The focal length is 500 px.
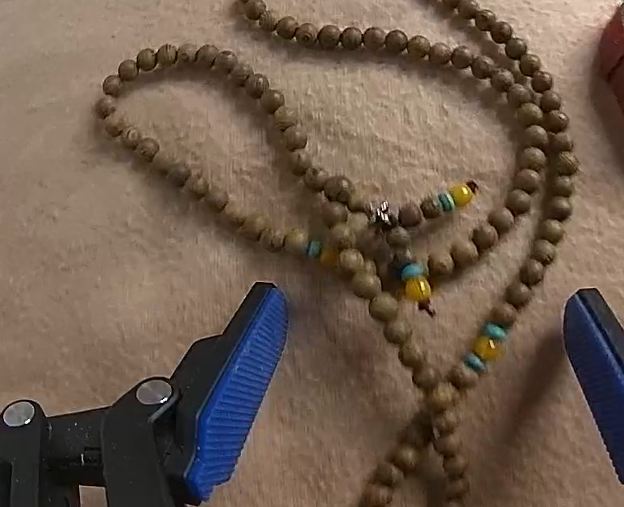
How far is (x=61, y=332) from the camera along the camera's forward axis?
134 millimetres

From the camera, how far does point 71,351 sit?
13.3 cm

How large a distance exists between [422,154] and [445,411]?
6.7cm

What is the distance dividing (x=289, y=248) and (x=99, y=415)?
0.063m

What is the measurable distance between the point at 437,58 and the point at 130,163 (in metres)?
0.093

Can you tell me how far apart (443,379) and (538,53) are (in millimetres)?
98

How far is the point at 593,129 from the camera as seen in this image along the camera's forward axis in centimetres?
12.3

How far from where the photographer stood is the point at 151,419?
80 mm

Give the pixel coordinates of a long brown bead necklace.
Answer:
(340, 191)

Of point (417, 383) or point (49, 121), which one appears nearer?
point (417, 383)

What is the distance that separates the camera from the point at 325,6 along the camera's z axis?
137 millimetres

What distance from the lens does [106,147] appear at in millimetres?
138

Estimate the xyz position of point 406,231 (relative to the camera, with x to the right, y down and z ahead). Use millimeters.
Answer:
(24, -5, 125)

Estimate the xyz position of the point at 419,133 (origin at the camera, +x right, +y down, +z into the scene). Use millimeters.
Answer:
(29, -32, 128)

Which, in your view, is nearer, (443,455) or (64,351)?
(443,455)

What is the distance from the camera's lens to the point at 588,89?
0.124 meters

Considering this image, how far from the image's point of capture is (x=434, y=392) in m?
0.111
